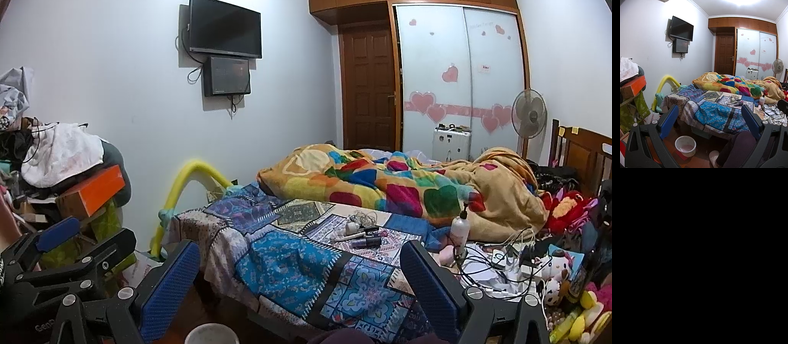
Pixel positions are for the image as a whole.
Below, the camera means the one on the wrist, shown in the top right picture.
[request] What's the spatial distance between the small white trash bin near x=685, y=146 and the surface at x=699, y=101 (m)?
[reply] 0.511 m
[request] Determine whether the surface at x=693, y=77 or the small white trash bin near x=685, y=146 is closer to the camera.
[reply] The small white trash bin near x=685, y=146
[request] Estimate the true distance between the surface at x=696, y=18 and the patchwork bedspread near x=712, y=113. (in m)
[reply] 2.382 m
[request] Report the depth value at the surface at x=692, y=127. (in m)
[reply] 0.817 m
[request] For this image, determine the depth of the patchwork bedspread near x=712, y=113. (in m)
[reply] 0.597 m
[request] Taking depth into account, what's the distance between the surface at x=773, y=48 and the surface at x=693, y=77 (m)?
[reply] 2.801 m
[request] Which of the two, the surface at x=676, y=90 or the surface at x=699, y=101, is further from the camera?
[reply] The surface at x=676, y=90
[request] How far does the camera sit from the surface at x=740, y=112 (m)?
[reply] 0.535 m
